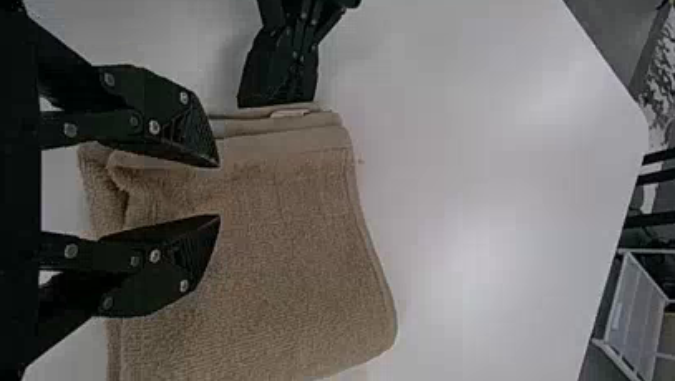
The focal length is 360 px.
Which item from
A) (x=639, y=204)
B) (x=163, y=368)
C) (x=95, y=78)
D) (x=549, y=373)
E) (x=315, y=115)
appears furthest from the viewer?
(x=639, y=204)

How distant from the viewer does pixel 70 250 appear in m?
0.108

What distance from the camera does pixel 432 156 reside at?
37.3 cm

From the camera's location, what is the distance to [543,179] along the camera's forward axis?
1.467 feet

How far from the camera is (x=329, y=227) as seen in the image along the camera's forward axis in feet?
0.862

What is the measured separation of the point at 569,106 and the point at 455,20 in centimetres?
22.3

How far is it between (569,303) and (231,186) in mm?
414

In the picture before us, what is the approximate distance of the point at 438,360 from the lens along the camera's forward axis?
32.4 cm

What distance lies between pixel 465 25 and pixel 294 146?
12.55 inches

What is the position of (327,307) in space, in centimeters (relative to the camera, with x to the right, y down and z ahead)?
(-0.7, 7.9, 24.5)

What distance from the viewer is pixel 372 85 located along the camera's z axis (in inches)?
14.07

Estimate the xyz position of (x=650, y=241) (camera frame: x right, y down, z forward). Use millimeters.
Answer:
(1837, 297, 2070)

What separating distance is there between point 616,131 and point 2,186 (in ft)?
2.319

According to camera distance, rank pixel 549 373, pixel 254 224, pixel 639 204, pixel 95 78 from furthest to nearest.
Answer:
1. pixel 639 204
2. pixel 549 373
3. pixel 254 224
4. pixel 95 78

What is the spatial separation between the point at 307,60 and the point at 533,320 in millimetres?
356

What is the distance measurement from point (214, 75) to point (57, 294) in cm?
21.2

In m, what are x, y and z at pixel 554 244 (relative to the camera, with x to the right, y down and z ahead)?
(0.264, 0.065, 0.431)

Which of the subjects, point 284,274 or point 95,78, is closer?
point 95,78

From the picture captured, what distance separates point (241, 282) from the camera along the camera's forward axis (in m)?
0.228

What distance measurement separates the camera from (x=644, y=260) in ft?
6.651

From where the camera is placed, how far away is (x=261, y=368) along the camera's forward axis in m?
0.219

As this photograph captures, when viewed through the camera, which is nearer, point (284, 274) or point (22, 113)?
point (22, 113)

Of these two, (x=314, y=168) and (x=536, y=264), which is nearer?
(x=314, y=168)
